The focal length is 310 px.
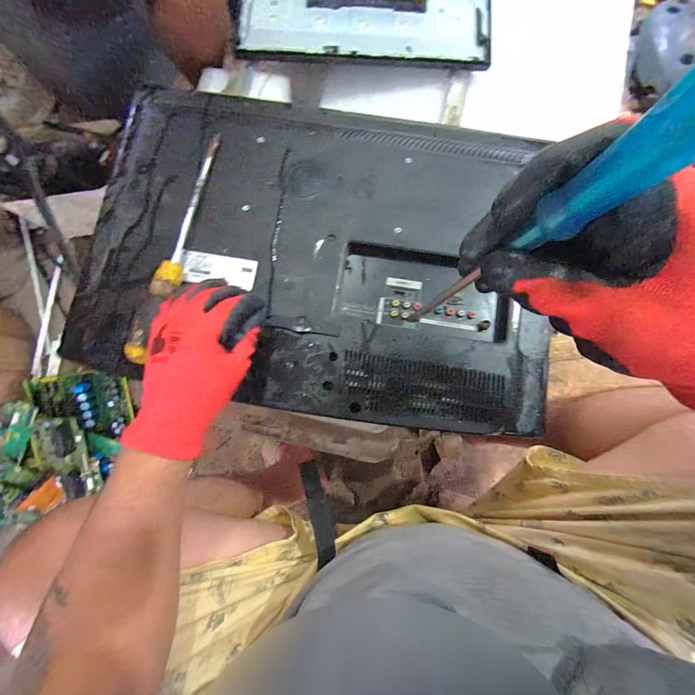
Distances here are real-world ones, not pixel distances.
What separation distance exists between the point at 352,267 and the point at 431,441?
46.7 centimetres

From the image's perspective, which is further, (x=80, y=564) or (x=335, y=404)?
(x=335, y=404)

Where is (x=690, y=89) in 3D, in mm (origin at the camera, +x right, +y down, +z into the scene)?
(106, -80, 96)

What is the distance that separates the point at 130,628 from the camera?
22.8 centimetres

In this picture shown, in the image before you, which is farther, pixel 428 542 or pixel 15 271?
pixel 15 271

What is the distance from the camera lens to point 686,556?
0.269 m

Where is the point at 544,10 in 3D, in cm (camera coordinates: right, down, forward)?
(33.3, -56.8, 52.4)

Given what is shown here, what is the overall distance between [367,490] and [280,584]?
1.243 ft

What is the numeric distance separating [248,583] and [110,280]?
0.391m

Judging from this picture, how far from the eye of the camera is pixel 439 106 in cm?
51.9

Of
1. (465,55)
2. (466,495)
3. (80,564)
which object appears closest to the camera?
(80,564)

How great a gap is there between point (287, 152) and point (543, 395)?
0.457 metres

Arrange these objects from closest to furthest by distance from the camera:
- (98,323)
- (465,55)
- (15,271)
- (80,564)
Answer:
(80,564) → (98,323) → (465,55) → (15,271)

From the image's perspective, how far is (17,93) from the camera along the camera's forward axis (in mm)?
922

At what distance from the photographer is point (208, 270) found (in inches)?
15.64

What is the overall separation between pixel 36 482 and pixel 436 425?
2.658 feet

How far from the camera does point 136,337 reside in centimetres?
34.0

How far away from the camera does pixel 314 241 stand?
0.400 metres

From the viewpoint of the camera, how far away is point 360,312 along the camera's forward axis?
1.304 ft

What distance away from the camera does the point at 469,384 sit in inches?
14.37

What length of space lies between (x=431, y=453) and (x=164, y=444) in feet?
1.919

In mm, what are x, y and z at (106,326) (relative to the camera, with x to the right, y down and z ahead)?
(-296, -26, 382)

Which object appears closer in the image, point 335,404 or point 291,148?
point 335,404
